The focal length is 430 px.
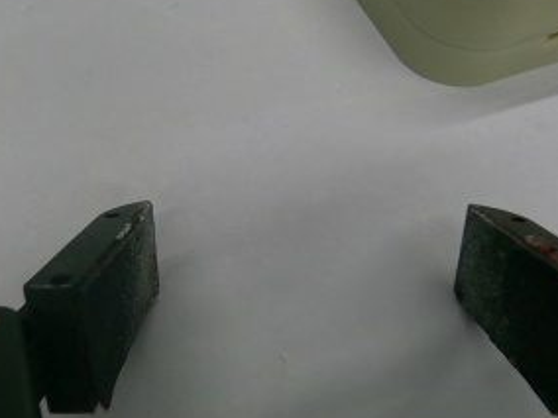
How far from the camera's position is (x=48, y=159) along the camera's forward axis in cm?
11.9

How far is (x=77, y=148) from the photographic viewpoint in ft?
0.399

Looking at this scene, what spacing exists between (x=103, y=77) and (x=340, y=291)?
0.100 m

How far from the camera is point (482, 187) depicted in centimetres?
11.9

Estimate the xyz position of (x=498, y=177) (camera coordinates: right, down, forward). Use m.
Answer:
(0.061, -0.009, 0.121)

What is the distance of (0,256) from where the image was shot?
106 millimetres

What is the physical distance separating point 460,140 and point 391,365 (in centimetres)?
6.9

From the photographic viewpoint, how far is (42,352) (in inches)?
2.38

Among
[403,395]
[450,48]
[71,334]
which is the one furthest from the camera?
[450,48]

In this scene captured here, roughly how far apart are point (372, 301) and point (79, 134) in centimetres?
9.5

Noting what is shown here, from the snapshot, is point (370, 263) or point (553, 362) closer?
point (553, 362)

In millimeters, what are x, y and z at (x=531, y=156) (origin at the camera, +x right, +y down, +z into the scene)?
(73, -15, 125)

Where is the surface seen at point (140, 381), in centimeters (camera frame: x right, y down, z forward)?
(-3.1, 3.8, 9.3)

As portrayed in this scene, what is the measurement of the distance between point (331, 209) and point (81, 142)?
0.246ft

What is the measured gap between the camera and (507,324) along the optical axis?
3.04 inches

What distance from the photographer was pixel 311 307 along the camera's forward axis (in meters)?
0.102

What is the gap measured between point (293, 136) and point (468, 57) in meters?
0.057

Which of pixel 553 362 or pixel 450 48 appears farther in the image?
pixel 450 48

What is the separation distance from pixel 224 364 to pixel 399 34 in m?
0.113

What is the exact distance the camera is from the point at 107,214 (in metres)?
0.083

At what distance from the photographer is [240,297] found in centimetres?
10.3

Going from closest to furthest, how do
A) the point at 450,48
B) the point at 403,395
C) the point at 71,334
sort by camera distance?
the point at 71,334
the point at 403,395
the point at 450,48

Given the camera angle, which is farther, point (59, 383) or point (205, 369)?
point (205, 369)
